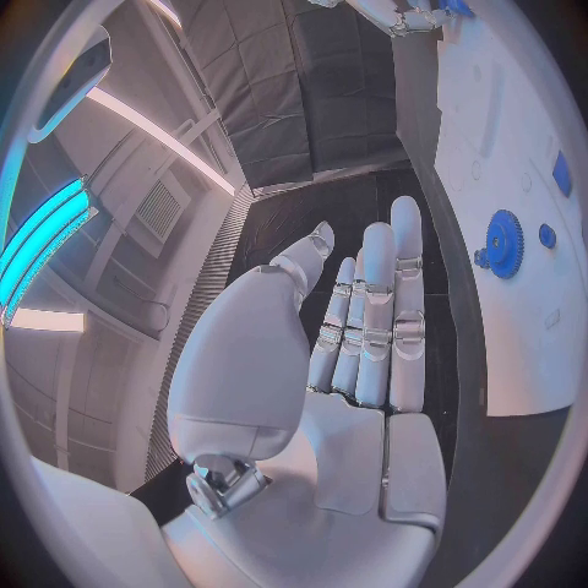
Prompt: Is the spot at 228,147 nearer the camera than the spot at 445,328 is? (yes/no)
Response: no

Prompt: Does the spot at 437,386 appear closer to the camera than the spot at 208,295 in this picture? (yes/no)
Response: yes

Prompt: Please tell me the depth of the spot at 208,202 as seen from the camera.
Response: 1866 millimetres

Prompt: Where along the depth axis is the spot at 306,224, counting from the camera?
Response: 994 millimetres

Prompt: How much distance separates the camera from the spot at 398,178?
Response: 858 millimetres

